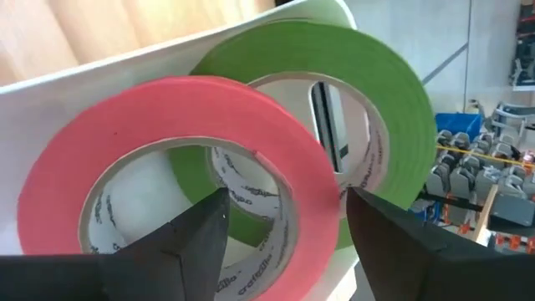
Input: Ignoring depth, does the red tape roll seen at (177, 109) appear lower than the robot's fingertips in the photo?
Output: no
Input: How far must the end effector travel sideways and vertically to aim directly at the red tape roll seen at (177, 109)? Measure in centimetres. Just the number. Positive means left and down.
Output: 3.8, -3.8
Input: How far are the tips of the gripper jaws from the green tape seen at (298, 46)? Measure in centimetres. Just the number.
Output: 5.9
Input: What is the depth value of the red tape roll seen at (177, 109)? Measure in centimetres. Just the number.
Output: 8.6
